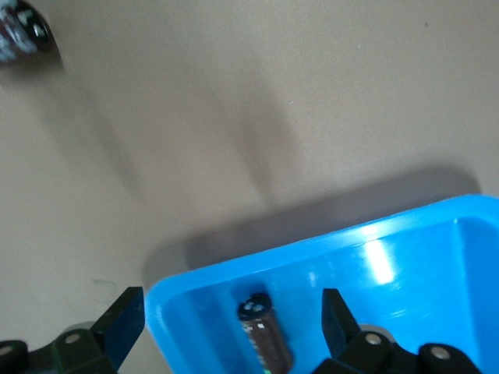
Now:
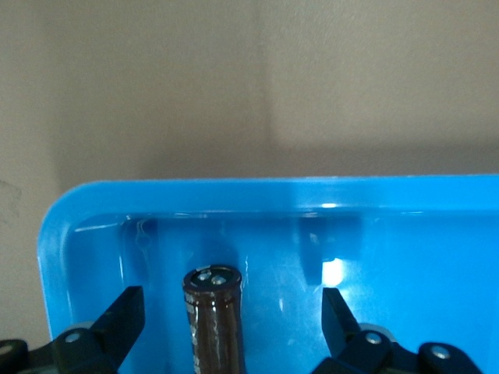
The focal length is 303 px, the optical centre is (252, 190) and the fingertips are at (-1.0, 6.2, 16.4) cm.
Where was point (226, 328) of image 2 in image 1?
[272, 335]
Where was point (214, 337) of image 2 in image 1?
[265, 343]
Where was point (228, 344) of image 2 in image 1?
[276, 344]
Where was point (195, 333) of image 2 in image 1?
[253, 343]
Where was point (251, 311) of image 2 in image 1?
[286, 314]
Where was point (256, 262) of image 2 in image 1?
[281, 285]
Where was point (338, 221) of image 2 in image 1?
[338, 253]
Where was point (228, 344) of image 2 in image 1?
[276, 343]
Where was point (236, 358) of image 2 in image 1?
[284, 349]
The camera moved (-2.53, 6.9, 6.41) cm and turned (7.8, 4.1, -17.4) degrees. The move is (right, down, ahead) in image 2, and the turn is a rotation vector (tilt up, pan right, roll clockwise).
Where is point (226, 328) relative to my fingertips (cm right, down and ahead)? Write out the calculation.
Match in image 1: (272, 335)
Lens distortion: small
Without the rotation = (272, 335) rotated by (-7.8, -4.1, 17.4) degrees = (197, 385)
Shift in y = 385 - 328 = 57 px
Pixels from centre = 385 - 190 = 195 px
Depth = (focal length * move down - pixels from centre * move ahead) / shift = (303 * 6.9 - 195 * 6.41) / 57 = (2090.7 - 1249.95) / 57 = 840.75 / 57 = 14.8 cm
Right of the camera = (x - centre x) * depth / focal length = (226 - 252) * 14.8 / 303 = -1.3 cm
Down from the camera = (y - centre y) * depth / focal length = (328 - 190) * 14.8 / 303 = 6.7 cm
Offset = (right, down, depth) - fingertips = (-1.3, 6.7, 14.8) - (-1.0, 6.2, 16.4) = (-0.3, 0.5, -1.6) cm
Between the fingers? yes
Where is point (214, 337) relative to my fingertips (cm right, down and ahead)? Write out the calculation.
Match in image 1: (265, 343)
Lens distortion: small
Without the rotation = (265, 343) rotated by (-7.8, -4.1, 17.4) degrees = (187, 392)
Shift in y = 392 - 337 = 55 px
Pixels from centre = 392 - 190 = 202 px
Depth = (focal length * move down - pixels from centre * move ahead) / shift = (303 * 6.9 - 202 * 6.41) / 55 = (2090.7 - 1294.82) / 55 = 795.88 / 55 = 14.5 cm
Right of the camera = (x - centre x) * depth / focal length = (214 - 252) * 14.5 / 303 = -1.8 cm
Down from the camera = (y - centre y) * depth / focal length = (337 - 190) * 14.5 / 303 = 7.0 cm
Offset = (right, down, depth) - fingertips = (-1.8, 7.0, 14.5) - (-1.0, 6.2, 16.4) = (-0.8, 0.8, -1.9) cm
Between the fingers? yes
